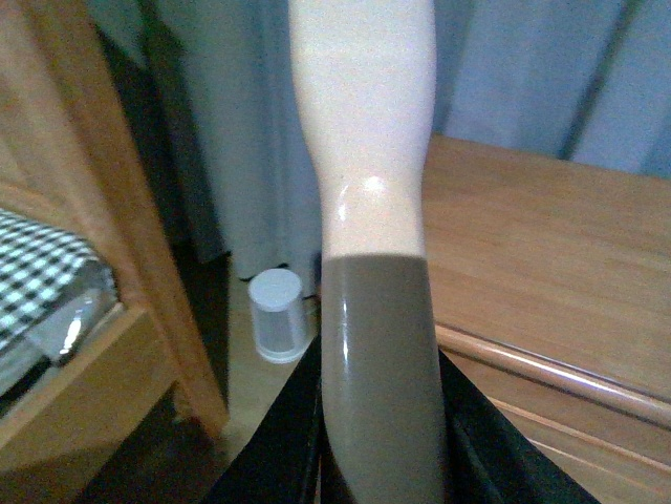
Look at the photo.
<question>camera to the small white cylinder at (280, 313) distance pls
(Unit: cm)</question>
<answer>Around 62.9 cm.</answer>
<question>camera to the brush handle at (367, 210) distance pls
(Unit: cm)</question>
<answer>Around 8.7 cm.</answer>
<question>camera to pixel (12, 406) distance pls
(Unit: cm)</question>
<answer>Around 34.9 cm.</answer>
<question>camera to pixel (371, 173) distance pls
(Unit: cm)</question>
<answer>Around 9.0 cm.</answer>
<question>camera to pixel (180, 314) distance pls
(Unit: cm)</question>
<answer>Around 50.2 cm.</answer>
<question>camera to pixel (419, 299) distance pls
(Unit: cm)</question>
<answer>Around 8.1 cm.</answer>
